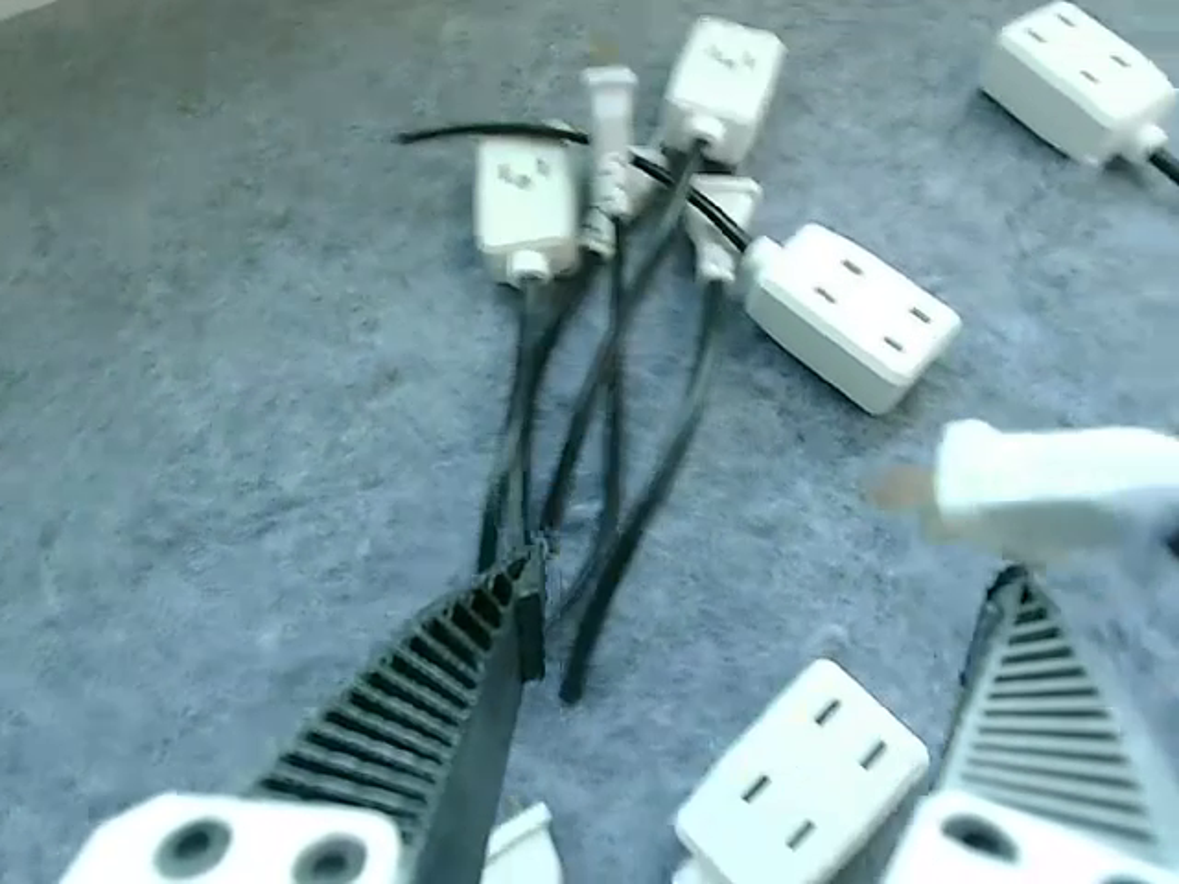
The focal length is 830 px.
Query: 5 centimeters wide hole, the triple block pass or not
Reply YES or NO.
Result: YES
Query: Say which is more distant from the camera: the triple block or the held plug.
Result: the triple block
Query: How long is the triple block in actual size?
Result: ~5.4 centimeters
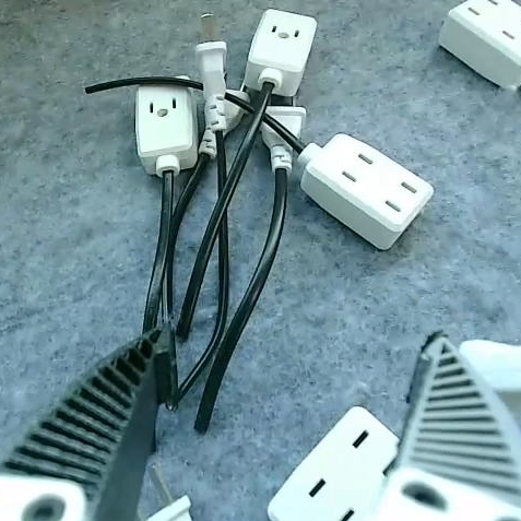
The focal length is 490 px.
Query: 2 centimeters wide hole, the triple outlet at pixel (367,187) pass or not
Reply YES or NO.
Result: NO
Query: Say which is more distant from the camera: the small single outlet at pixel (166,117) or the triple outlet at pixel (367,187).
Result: the small single outlet
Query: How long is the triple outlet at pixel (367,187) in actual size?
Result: ~5.5 centimeters
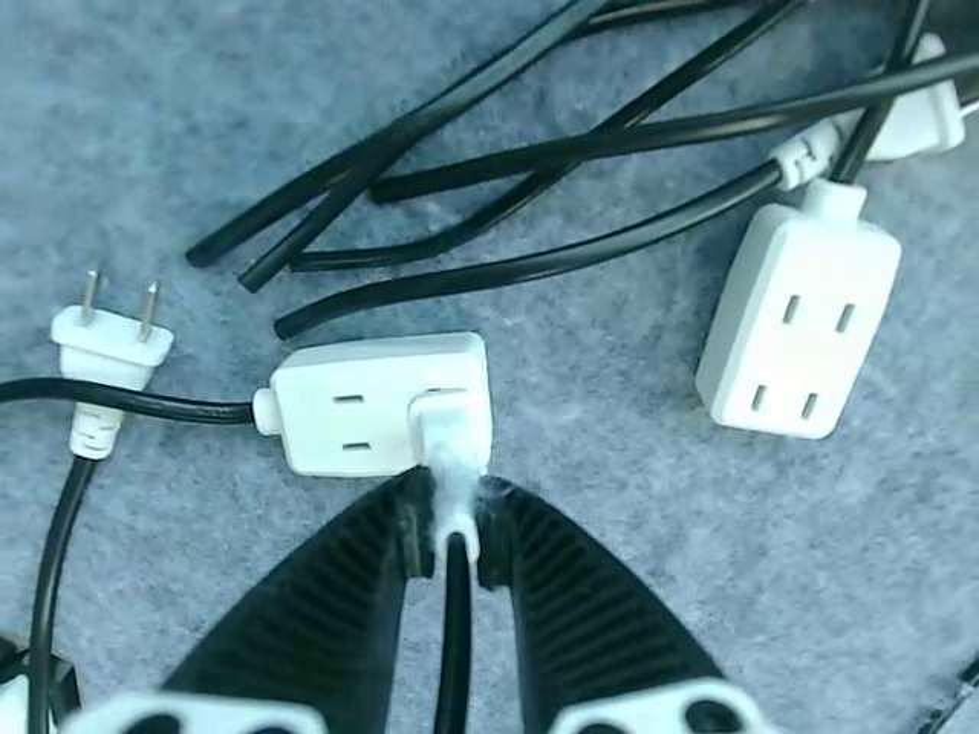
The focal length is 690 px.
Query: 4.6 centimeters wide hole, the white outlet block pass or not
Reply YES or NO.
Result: YES
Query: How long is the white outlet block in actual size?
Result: ~5.8 centimeters
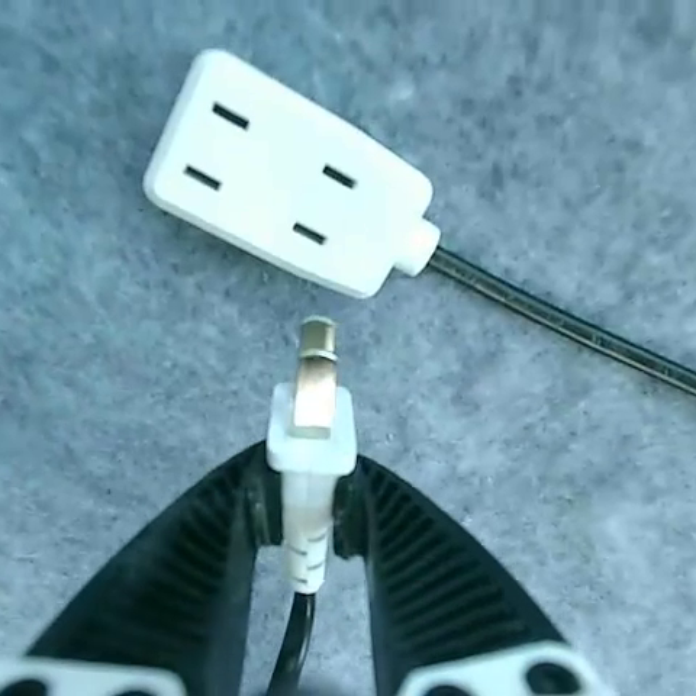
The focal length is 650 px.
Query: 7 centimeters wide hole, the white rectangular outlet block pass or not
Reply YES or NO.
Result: YES
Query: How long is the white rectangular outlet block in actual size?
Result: ~5.6 centimeters
